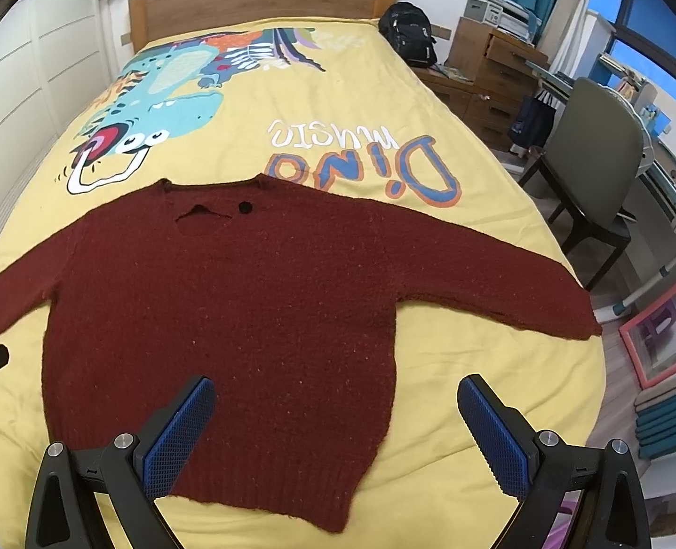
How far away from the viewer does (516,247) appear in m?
0.43

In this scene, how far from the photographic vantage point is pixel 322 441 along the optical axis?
10.07 inches

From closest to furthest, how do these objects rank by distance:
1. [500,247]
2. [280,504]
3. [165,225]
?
[280,504]
[165,225]
[500,247]

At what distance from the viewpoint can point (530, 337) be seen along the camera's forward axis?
34.8cm

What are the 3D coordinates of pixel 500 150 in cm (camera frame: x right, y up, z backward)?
(115.6, 90.8, -171.3)

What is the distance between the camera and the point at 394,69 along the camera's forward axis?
3.200ft

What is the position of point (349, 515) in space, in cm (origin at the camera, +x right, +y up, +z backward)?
(1.1, -24.0, -21.6)

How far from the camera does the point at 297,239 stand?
381 mm

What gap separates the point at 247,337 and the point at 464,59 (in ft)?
6.47

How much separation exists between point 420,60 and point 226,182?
151.7 centimetres

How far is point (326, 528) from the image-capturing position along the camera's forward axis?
0.21 meters

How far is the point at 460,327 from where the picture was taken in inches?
13.74

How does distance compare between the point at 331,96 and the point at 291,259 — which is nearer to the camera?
the point at 291,259

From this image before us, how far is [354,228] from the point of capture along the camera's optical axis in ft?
1.31

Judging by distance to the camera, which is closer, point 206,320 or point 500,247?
point 206,320

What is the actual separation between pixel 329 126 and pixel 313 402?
21.97 inches

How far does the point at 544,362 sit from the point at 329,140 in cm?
55.2

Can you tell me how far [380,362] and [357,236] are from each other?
0.17 metres

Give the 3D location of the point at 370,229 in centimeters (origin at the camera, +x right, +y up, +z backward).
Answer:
(4.5, 6.4, -40.3)

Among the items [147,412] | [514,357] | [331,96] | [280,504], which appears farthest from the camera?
[331,96]

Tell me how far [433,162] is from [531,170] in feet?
2.71

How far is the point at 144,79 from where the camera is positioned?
0.80 meters
